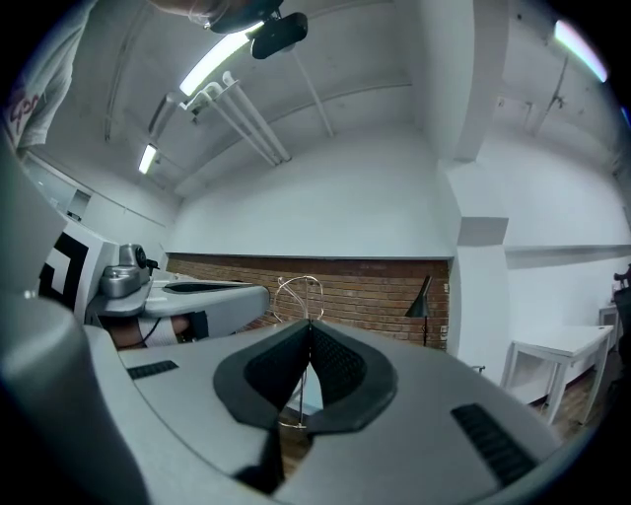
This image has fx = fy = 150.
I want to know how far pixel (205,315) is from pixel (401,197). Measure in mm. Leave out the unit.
1413
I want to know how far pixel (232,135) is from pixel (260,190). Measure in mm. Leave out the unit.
1241
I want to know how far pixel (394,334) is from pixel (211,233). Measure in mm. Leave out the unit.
2738
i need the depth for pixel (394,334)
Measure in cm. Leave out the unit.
95.5
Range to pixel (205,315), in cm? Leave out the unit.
7.5
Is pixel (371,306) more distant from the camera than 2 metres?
no
